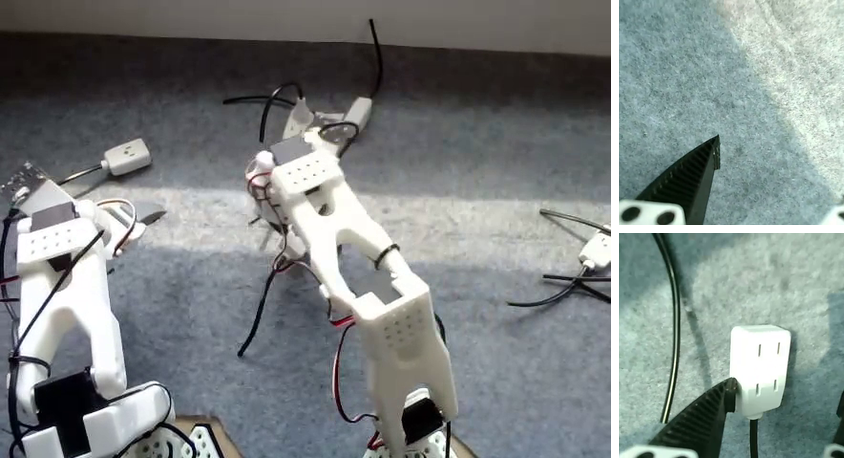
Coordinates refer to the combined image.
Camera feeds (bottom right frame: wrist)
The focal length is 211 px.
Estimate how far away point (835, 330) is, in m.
0.128
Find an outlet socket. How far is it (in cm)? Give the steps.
Pixel: (760, 369)
Endpoints: (758, 418), (761, 324)
Span in the image = √((761 − 758)² + (418 − 324)²) = 94 px
Physical span ≈ 5.5 cm
Depth = focal length × physical span ÷ span in the image = 211 × 5.5 ÷ 94 = 12.3 cm
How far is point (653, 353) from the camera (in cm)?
13.6
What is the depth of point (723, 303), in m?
0.122
